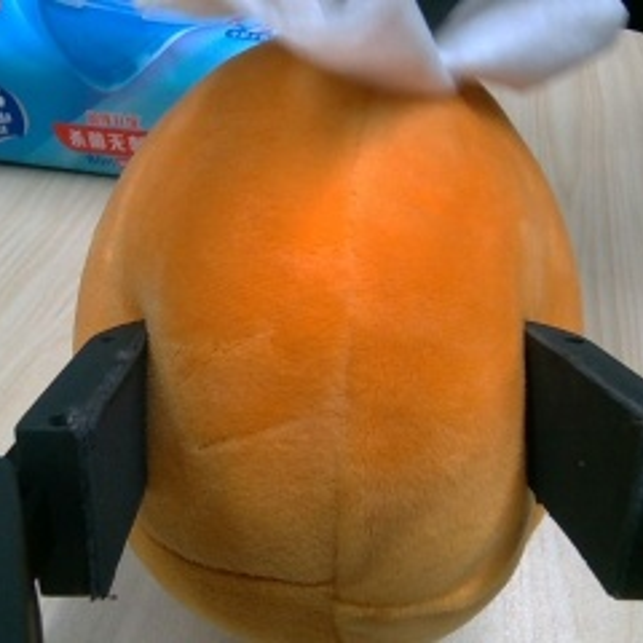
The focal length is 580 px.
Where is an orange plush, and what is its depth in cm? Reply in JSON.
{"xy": [336, 333], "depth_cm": 7.4}
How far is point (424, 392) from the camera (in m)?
0.07
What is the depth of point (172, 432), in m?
0.08
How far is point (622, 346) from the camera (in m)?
0.20
